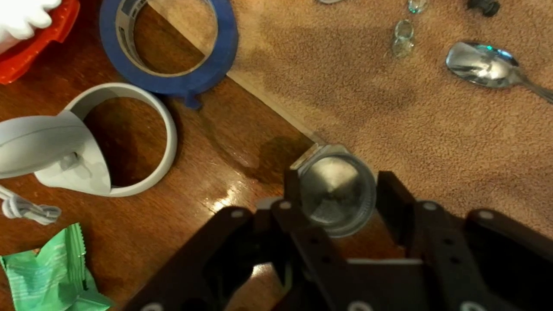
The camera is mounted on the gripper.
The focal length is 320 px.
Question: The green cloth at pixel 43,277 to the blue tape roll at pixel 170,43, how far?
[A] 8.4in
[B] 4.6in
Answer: A

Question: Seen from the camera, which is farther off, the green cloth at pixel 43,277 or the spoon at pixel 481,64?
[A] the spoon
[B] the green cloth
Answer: A

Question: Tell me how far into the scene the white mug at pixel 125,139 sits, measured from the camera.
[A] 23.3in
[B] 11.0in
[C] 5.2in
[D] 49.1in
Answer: B

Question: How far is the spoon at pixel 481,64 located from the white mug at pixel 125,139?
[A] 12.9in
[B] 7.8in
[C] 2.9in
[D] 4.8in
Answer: A

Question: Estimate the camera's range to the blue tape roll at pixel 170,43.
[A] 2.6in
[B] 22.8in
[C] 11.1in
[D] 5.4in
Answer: C

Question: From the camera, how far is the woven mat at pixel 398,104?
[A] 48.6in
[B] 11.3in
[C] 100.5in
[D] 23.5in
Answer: B

